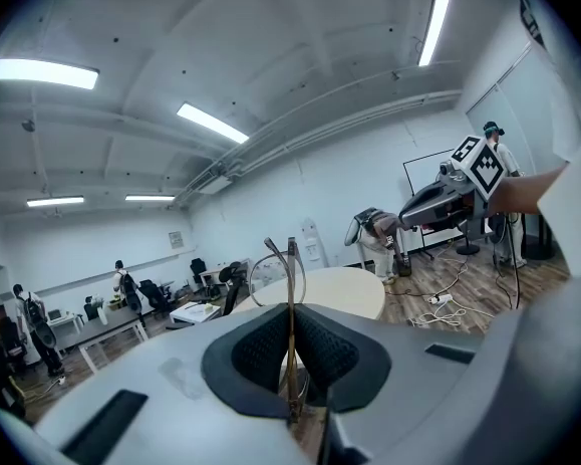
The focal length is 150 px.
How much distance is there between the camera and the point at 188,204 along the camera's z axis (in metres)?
4.660

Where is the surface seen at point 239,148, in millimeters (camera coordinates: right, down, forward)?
(-1146, -1906, 3052)

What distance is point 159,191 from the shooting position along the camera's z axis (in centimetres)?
311.1

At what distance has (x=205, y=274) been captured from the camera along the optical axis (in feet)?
11.401

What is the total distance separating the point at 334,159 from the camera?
9.639 ft

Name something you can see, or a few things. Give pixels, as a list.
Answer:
- glasses [287,270]

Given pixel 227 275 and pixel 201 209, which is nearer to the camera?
pixel 227 275

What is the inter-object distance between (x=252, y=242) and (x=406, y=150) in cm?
410.8

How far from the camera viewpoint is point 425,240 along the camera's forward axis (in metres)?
2.471

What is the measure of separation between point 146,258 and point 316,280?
472.3cm

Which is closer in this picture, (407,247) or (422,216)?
(422,216)

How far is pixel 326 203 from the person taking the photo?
10.235 feet

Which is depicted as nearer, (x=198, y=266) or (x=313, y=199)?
(x=313, y=199)

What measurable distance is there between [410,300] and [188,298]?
5141mm

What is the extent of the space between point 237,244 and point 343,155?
3469mm

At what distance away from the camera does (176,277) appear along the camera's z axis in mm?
3962

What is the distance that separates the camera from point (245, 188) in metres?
3.800

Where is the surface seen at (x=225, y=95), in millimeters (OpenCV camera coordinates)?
(-1070, -2275, 1880)
